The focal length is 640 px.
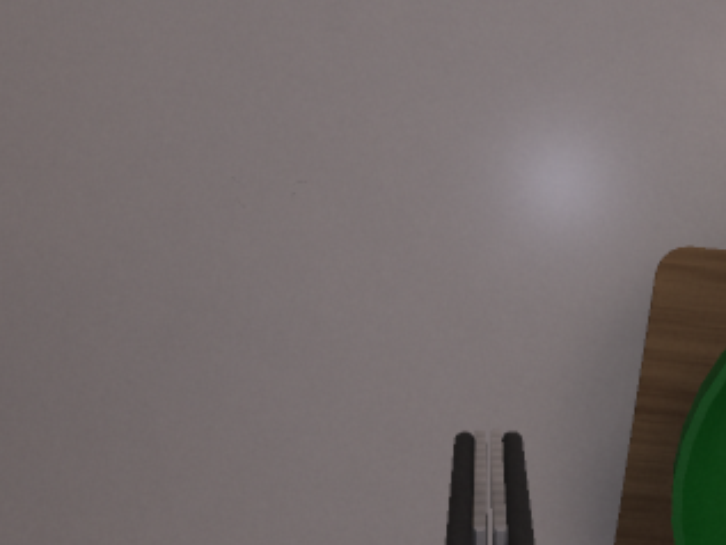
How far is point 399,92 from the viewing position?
0.220 meters

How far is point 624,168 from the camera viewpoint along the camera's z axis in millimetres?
211

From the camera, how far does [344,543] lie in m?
0.266

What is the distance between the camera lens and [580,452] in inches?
9.42

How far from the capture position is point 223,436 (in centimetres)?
26.4

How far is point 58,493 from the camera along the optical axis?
0.283m

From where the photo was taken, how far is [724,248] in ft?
0.692
